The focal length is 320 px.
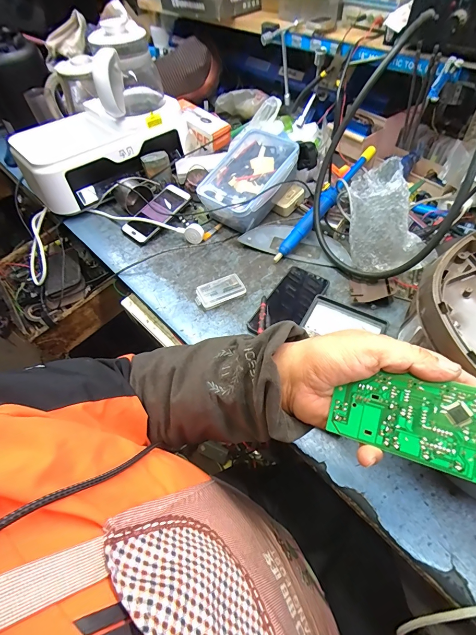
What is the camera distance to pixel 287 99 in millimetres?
763

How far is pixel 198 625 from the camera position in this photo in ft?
0.580

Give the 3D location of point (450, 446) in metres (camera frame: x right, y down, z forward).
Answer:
(0.150, 0.091, 0.226)

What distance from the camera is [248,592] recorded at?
223 millimetres

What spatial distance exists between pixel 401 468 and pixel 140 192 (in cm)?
68.7

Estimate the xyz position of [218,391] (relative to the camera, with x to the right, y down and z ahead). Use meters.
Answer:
(-0.018, 0.068, 0.296)

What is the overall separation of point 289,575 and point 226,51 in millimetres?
1080

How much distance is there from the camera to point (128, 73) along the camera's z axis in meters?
0.629

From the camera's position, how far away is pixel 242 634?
19.6 cm

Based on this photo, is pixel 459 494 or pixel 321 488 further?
pixel 321 488

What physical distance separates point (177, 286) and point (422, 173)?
62.1 cm

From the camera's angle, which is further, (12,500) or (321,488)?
(321,488)

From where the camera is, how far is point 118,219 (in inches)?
28.08

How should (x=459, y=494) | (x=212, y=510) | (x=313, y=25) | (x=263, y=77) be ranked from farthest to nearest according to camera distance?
(x=263, y=77) → (x=313, y=25) → (x=459, y=494) → (x=212, y=510)

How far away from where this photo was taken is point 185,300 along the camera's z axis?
0.579 metres

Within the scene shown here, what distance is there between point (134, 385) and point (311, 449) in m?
0.240

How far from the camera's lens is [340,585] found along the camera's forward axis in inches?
18.23

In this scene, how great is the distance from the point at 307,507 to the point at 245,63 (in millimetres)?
1069

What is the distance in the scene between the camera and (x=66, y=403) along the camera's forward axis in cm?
26.4

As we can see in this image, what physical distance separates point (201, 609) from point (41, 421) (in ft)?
0.497

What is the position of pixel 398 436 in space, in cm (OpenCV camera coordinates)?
(12.2, 9.0, 24.2)

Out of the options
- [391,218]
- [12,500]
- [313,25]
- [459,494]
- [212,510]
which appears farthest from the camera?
[313,25]
